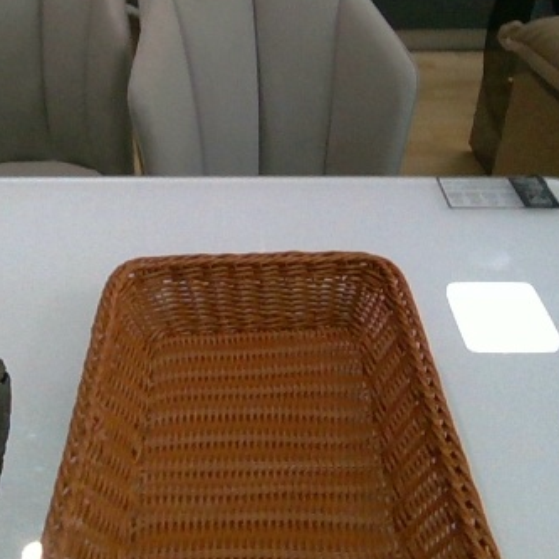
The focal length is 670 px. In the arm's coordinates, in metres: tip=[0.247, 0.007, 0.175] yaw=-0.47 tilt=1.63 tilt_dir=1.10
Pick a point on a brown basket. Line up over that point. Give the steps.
Brown basket: at (76, 494)
Spot straight below the gripper: below the picture
Gap right in the picture ~ -0.107 m
Gap up in the picture ~ 0.198 m
Picture right, in the arm's axes = (cos(yaw), sin(yaw)) = (cos(-0.47), sin(-0.47)) = (0.892, -0.453)
Picture up, in the arm's axes = (-sin(yaw), cos(yaw)) = (0.453, 0.892)
Move = gap right * picture right + gap up * picture up = -0.107 * (0.892, -0.453) + 0.198 * (0.453, 0.892) = (-0.006, 0.225) m
New position = tip + move = (0.247, 0.007) + (-0.006, 0.225) = (0.241, 0.232) m
Length of the move = sqrt((-0.006)**2 + 0.225**2) = 0.225 m
Lined up already (within 0.02 m)? 0.225 >= 0.02, so no
